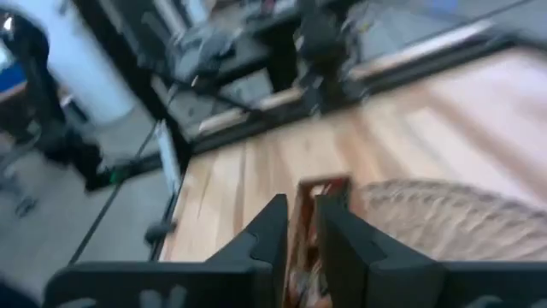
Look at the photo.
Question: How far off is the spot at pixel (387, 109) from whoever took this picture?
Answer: 53.4 cm

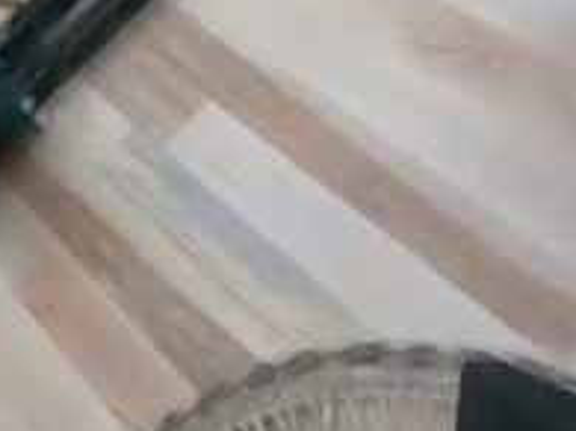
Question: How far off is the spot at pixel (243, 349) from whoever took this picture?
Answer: 51.9 cm

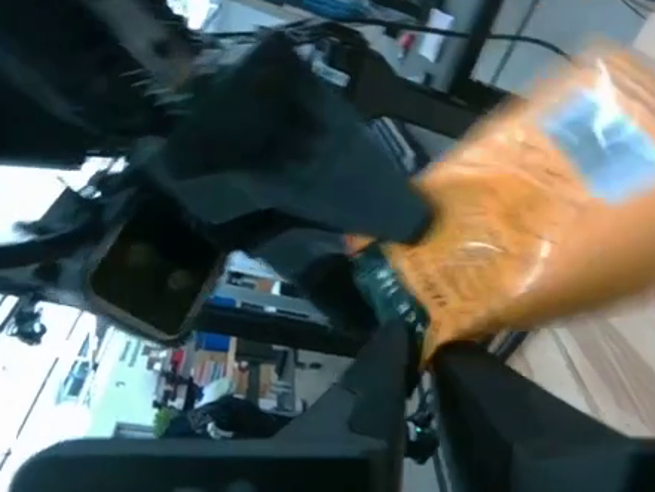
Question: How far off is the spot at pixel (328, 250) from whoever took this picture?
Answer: 18.0 cm

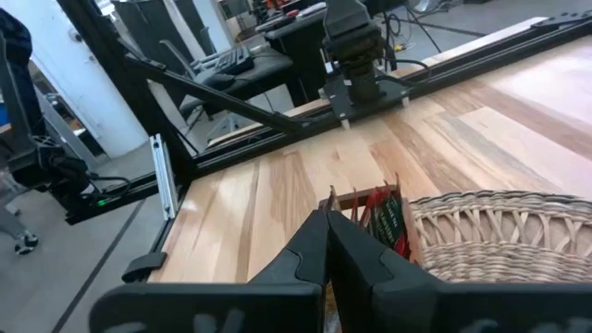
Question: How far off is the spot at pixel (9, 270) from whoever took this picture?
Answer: 251.6 cm

